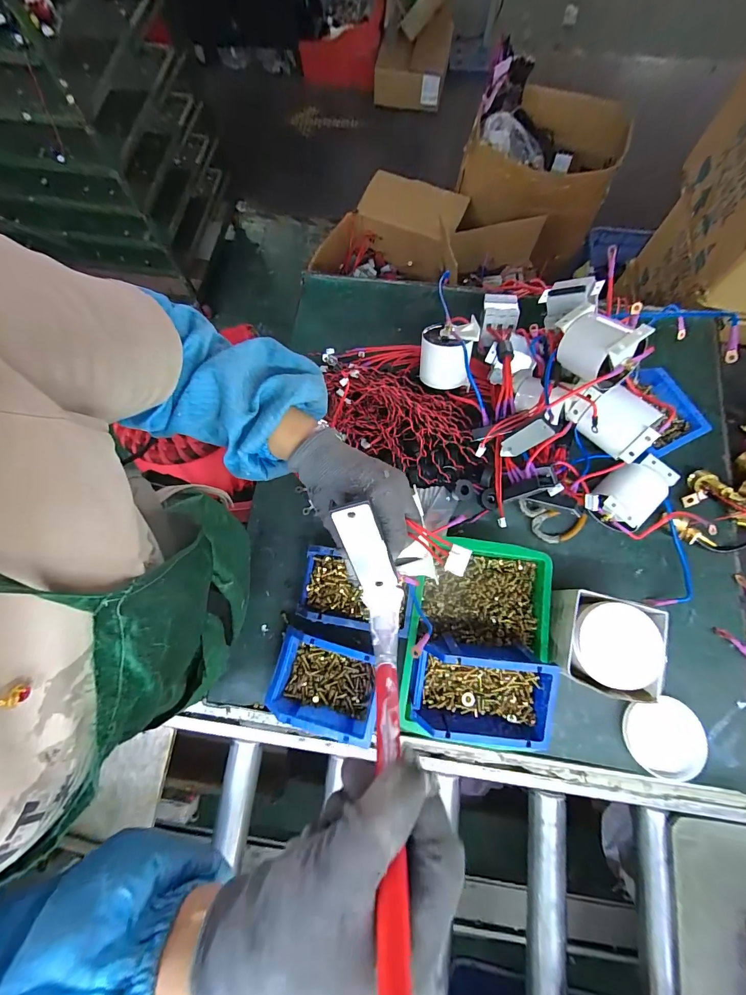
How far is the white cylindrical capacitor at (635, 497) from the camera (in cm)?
56.7
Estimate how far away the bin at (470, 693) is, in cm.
45.7
